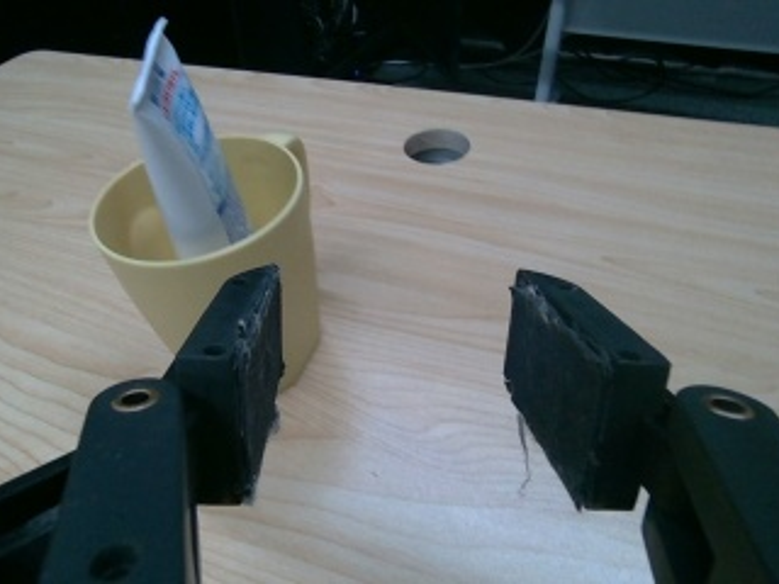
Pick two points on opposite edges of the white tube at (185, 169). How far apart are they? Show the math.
True span ≈ 6.4 cm
Edges: (144, 61), (216, 247)
Span in the image = sqrt((216 - 144)^2 + (247 - 61)^2) = 199 px
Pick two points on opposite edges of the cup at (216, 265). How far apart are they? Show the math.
True span ≈ 7.7 cm
Edges: (116, 274), (313, 257)
Span in the image = sqrt((313 - 116)^2 + (274 - 257)^2) = 198 px
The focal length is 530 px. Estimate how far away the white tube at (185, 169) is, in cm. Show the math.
Distance = focal length * true span / span in the image = 530 * 6.4 / 199 = 17.0 cm
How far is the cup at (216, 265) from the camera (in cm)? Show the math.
Distance = focal length * true span / span in the image = 530 * 7.7 / 198 = 20.6 cm
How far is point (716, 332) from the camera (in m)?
0.258
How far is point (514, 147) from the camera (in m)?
0.388
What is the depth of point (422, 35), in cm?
169.1
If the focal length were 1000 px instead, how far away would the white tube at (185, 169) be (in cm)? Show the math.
Distance = focal length * true span / span in the image = 1000 * 6.4 / 199 = 32.2 cm
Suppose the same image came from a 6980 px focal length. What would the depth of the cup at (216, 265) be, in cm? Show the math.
Distance = focal length * true span / span in the image = 6980 * 7.7 / 198 = 271.4 cm
